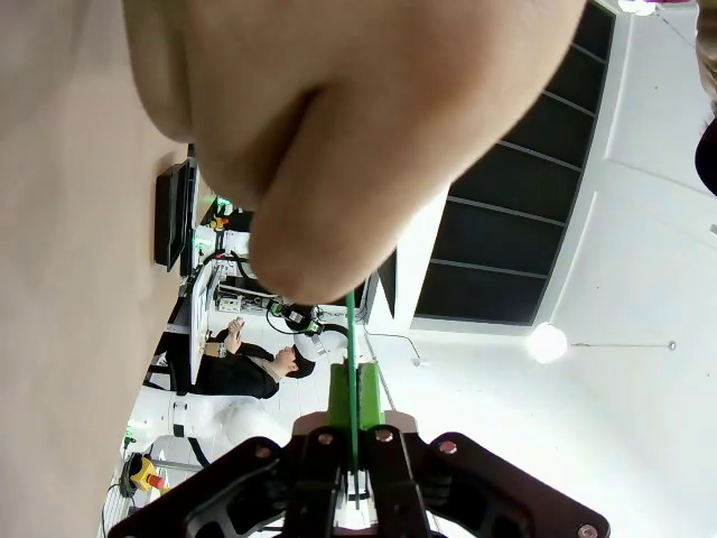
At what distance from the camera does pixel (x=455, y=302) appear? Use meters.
roughly 5.758 m
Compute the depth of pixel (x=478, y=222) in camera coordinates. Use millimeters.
roughly 5278 mm
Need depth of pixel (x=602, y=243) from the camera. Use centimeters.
roughly 482.9 cm
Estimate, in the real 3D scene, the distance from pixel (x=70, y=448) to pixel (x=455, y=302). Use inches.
roughly 224.6 in
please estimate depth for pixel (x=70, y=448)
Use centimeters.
roughly 32.1 cm
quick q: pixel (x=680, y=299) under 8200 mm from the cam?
yes
